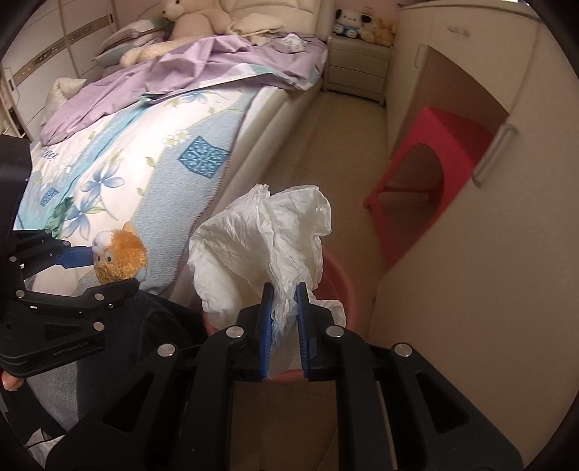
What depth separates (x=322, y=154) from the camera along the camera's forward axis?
96.1 cm

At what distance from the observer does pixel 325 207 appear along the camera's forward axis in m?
0.119

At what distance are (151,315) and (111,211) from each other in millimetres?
236

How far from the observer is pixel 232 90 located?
0.566 m

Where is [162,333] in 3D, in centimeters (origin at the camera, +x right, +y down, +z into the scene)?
(-15.2, 12.4, 22.8)

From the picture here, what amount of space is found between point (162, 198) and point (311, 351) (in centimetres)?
41.8

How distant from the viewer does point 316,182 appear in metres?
0.875

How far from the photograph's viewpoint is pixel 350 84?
120.9cm

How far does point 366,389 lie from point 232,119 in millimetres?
605

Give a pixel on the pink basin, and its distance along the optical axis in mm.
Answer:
(341,285), 386 mm

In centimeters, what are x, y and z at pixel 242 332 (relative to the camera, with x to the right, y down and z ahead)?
(-1.6, 3.7, 7.8)

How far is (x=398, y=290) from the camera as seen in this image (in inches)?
16.12

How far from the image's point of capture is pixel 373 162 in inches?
37.18

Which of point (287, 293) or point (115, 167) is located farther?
point (115, 167)

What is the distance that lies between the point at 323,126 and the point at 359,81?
1.764 ft

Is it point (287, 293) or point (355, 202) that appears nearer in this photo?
point (287, 293)

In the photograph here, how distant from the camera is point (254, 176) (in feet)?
2.122

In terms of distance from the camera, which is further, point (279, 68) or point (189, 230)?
point (279, 68)
